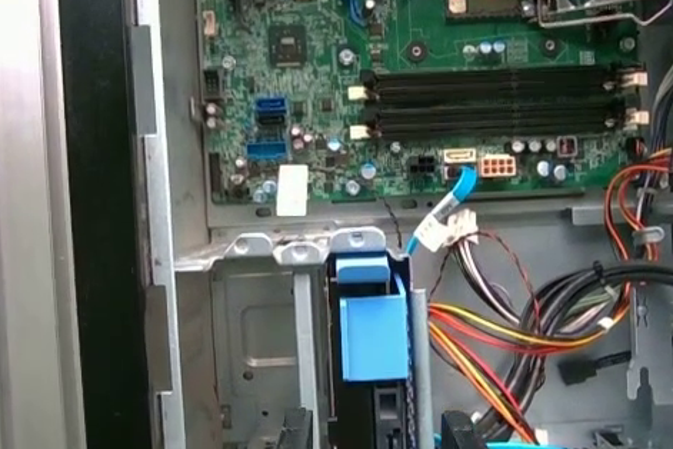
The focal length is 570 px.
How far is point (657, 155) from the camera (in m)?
0.289
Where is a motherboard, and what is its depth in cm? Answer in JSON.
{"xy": [410, 25], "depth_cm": 31.3}
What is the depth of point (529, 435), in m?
0.256
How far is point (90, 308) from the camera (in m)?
0.159
